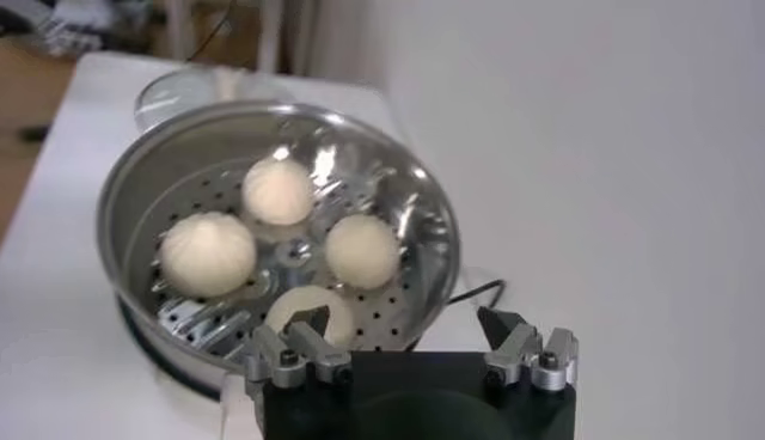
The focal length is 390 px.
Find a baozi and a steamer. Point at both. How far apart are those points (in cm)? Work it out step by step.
Baozi: pixel (208, 252), depth ≈ 32.2 cm
Steamer: pixel (120, 191), depth ≈ 31.0 cm
Offset across the image ≈ 8.3 cm
Depth offset = 32.2 - 31.0 = 1.2 cm
Distance = sqrt(offset across the image^2 + depth offset^2) = sqrt(8.3^2 + 1.2^2) = 8.4 cm
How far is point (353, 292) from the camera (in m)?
0.383
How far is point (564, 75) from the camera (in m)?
0.449
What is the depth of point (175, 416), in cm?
39.8
